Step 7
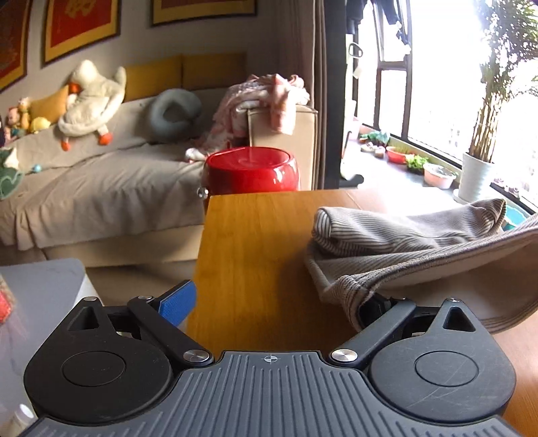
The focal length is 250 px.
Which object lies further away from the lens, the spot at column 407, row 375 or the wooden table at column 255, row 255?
The wooden table at column 255, row 255 is further.
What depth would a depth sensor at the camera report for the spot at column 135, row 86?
Around 1121 mm.
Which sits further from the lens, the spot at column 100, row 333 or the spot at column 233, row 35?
The spot at column 233, row 35, I'd say.
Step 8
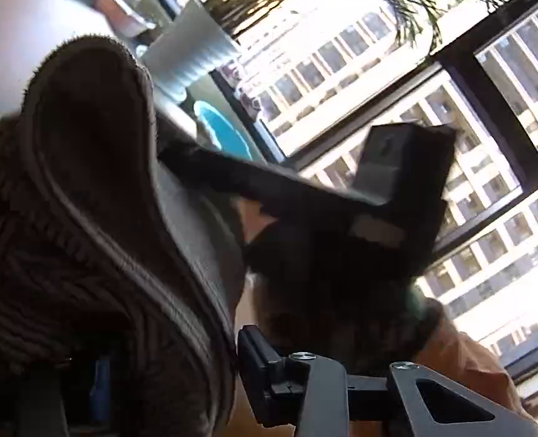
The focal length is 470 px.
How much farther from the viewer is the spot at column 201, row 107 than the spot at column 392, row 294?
The spot at column 201, row 107 sits 1633 mm further back.
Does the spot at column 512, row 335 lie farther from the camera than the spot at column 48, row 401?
Yep
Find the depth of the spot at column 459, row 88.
The spot at column 459, row 88 sits about 1884 mm away.
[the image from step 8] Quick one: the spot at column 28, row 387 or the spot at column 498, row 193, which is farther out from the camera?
I'd go with the spot at column 498, row 193.
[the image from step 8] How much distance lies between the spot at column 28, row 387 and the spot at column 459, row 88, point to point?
2103 mm
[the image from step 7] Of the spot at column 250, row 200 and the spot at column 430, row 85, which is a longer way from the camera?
The spot at column 430, row 85, by depth.
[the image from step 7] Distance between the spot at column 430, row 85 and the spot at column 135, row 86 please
About 2202 mm, straight-line.
